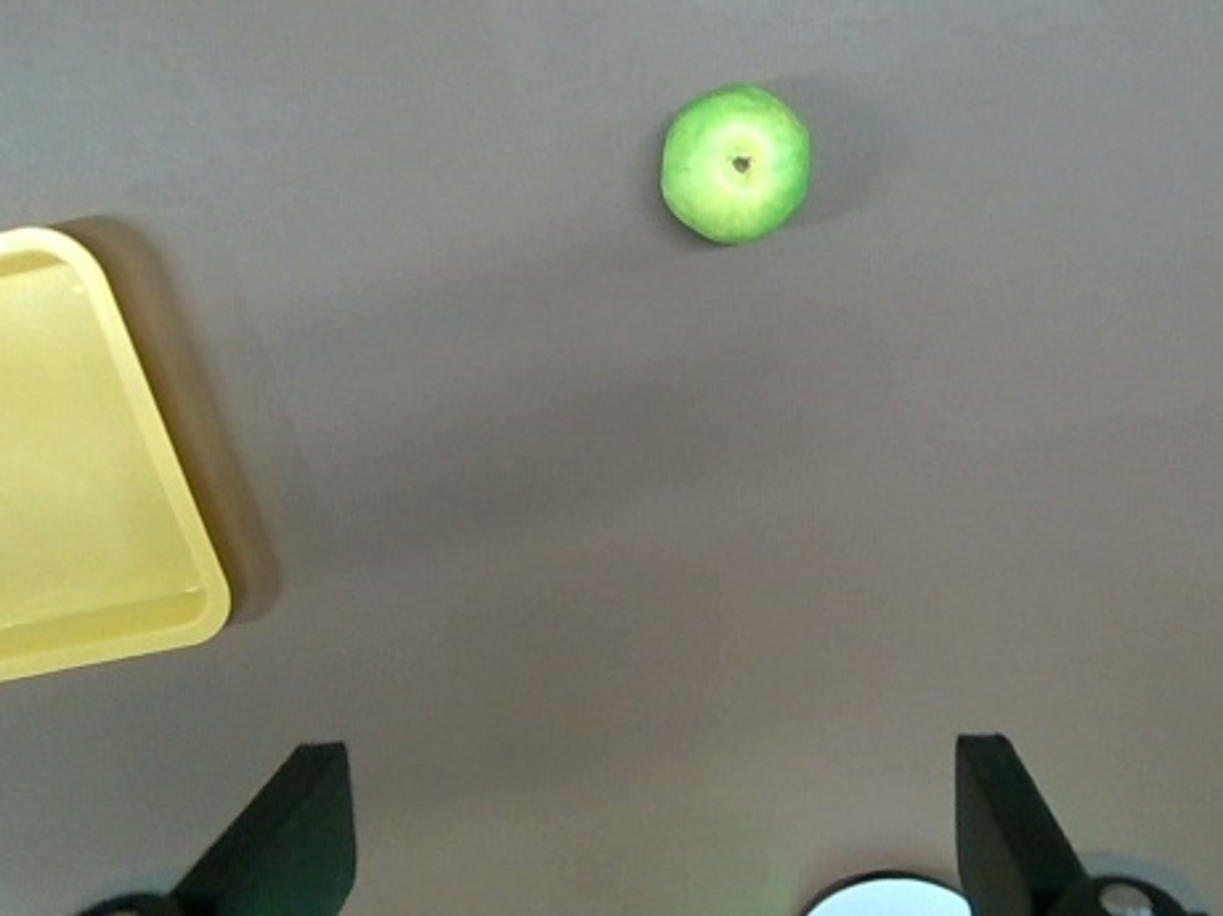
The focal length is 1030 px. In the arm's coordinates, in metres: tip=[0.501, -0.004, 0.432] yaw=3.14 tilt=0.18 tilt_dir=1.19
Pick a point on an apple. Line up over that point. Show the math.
Apple: pixel (736, 152)
Spot straight below the gripper: (745, 274)
Gap right in the picture ≈ -0.001 m
Gap up in the picture ≈ 0.072 m
Picture right, in the arm's axes = (cos(yaw), sin(yaw)) = (cos(3.14), sin(3.14)) = (-1.000, 0.002)
Picture up, in the arm's axes = (-sin(yaw), cos(yaw)) = (-0.002, -1.000)
Move = gap right × picture right + gap up × picture up = -0.001 × (-1.000, 0.002) + 0.072 × (-0.002, -1.000) = (0.001, -0.072) m
Target = tip + move = (0.501, -0.004) + (0.001, -0.072) = (0.502, -0.076) m
Length of the move = √(0.001² + (-0.072)²) = 0.072 m
Lined up to begin with (within 0.02 m)? 0.072 ≥ 0.02, so no
